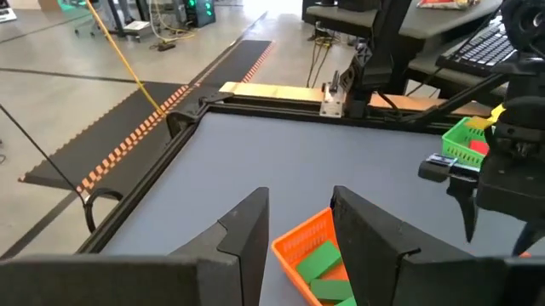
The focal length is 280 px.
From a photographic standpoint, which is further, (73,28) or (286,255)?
(73,28)

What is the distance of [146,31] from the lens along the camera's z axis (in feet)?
12.961

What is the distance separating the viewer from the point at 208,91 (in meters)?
2.604

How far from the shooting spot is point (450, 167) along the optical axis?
32.8 cm

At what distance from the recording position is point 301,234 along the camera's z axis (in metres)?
0.368

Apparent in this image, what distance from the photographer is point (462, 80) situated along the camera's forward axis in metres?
0.671

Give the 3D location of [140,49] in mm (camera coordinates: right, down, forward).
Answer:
(-1744, -1374, 3546)

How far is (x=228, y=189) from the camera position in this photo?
0.501 meters

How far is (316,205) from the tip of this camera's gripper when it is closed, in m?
0.366

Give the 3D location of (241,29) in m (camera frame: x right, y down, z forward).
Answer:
(-0.496, -1.882, 4.090)

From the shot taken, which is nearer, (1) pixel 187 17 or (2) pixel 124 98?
(2) pixel 124 98

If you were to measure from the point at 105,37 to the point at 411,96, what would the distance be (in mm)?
4543

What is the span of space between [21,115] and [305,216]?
299.3cm

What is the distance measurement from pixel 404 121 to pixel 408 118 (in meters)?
0.012

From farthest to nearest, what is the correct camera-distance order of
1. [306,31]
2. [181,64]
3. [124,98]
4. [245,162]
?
1. [306,31]
2. [181,64]
3. [124,98]
4. [245,162]

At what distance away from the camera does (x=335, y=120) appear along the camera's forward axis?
2.120ft

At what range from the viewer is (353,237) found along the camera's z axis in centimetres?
8.2

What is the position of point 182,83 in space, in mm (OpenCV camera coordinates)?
(-917, -717, 2740)

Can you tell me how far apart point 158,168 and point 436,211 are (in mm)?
500

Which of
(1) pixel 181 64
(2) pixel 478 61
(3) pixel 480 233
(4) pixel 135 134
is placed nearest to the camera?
(3) pixel 480 233

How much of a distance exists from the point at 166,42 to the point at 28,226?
283.6 centimetres

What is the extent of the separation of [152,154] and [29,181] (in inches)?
29.52

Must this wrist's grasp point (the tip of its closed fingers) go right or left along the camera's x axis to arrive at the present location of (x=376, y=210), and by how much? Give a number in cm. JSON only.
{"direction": "right", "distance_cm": 2.0}

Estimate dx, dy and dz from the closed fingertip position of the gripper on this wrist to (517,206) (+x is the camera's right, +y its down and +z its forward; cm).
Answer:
(21.2, 2.8, 14.0)

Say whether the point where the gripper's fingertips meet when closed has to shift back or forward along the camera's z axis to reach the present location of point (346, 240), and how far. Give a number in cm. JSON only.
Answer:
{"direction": "back", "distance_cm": 2.1}

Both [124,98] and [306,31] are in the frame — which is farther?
[306,31]

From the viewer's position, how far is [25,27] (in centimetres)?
442.8
